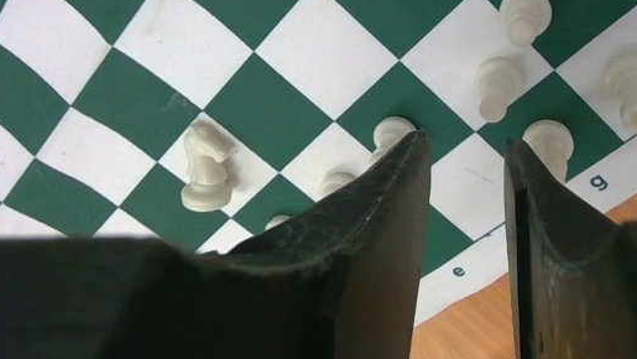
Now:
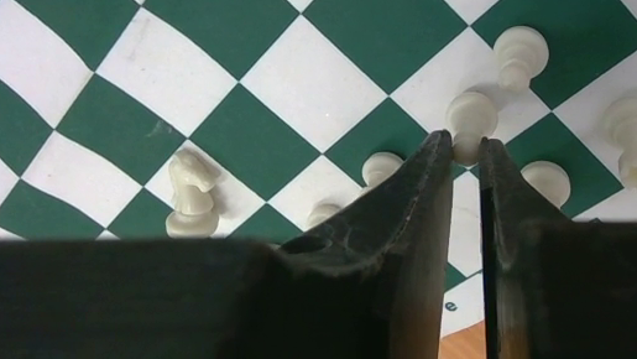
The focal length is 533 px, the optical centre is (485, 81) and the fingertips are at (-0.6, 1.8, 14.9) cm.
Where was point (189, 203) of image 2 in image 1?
[204, 173]
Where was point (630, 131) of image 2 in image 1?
[629, 84]
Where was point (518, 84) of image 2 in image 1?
[524, 42]
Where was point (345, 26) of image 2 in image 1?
out of view
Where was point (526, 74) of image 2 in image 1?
[532, 30]
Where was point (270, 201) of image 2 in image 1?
[282, 171]
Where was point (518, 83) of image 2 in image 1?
[524, 41]
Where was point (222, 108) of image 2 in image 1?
[236, 78]
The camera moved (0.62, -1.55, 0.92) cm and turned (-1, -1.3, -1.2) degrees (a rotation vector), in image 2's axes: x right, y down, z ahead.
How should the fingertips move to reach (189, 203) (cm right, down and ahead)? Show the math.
In image 1: (204, 173)
Lens distortion: small
Without the rotation = (204, 173) rotated by (1, 1.3, 1.2) degrees = (218, 157)
Disparity in y = 157 - 203 = -46 px
Pixels from centre = 157 - 81 = 76 px
Depth = (focal length * move down - pixels from centre * move ahead) / disparity = (533 * (-1.55) - 76 * 0.92) / (-46) = (-826.15 - 69.92) / (-46) = -896.07 / (-46) = 19.5 cm
Right of the camera: about -11.0 cm
Down from the camera: about 4.5 cm
Offset = (right, down, depth) - fingertips = (-11.0, 4.5, 19.5) - (-0.6, 1.8, 14.9) = (-10.4, 2.7, 4.6) cm
Between the fingers? no
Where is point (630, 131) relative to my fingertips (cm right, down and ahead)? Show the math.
In image 1: (629, 84)
Lens distortion: small
Without the rotation = (629, 84) rotated by (1, 1.3, 1.2) degrees = (642, 78)
Disparity in y = 78 - 131 = -53 px
Pixels from centre = 78 - 81 = -3 px
Depth = (focal length * move down - pixels from centre * move ahead) / disparity = (533 * (-1.55) - (-3) * 0.92) / (-53) = (-826.15 - (-2.76)) / (-53) = -823.39 / (-53) = 15.5 cm
Right of the camera = (x - centre x) * depth / focal length = (630 - 485) * 15.5 / 533 = 4.2 cm
Down from the camera = (y - centre y) * depth / focal length = (131 - 81) * 15.5 / 533 = 1.5 cm
Offset = (right, down, depth) - fingertips = (4.2, 1.5, 15.5) - (-0.6, 1.8, 14.9) = (4.8, -0.3, 0.6) cm
Between the fingers? maybe
